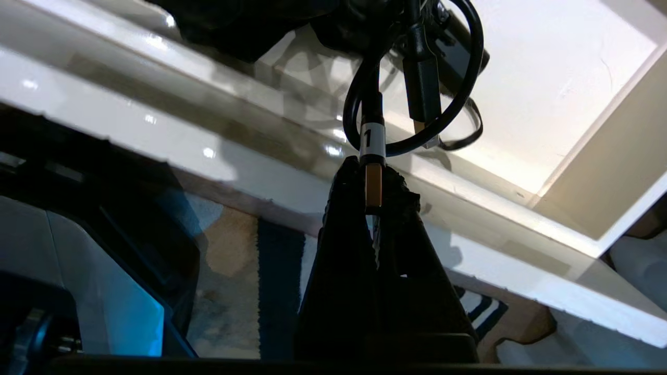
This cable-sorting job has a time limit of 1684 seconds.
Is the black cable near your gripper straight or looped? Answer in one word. Looped
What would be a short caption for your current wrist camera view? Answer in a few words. Black gripper at a cable connector
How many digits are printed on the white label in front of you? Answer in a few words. One digit
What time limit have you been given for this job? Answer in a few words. 1684 seconds
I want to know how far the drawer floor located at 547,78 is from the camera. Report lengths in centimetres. 24.8 cm
